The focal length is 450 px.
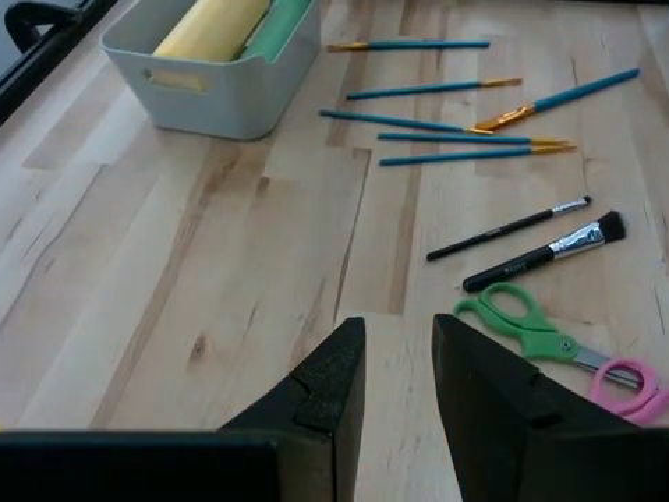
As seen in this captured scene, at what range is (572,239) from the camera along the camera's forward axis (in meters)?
0.31

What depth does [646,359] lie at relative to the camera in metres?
0.27

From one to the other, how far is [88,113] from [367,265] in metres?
0.33

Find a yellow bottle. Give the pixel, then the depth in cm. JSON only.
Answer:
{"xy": [211, 29], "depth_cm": 38.5}

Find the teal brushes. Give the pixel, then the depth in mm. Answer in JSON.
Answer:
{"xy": [424, 126], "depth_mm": 403}

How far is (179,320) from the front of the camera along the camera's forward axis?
1.018 ft

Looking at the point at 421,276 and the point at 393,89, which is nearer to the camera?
the point at 421,276

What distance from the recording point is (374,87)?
1.452 ft

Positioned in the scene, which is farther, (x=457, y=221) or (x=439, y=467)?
(x=457, y=221)

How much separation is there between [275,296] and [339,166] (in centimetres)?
13.1

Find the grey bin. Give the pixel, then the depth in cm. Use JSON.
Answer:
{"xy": [208, 89], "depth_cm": 36.6}

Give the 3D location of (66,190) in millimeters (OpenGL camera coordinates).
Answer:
(-226, 51, -393)

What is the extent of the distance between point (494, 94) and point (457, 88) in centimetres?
3.5

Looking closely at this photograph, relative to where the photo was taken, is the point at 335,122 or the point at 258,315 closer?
the point at 258,315

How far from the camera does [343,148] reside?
0.40 meters

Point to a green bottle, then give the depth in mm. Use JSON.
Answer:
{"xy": [278, 27], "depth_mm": 422}

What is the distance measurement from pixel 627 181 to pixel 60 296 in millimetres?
439

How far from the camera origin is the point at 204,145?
1.350ft

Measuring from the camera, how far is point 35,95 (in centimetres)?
47.6

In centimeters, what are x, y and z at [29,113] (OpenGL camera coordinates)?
(-30.0, 13.5, -46.0)

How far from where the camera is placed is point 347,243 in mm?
336
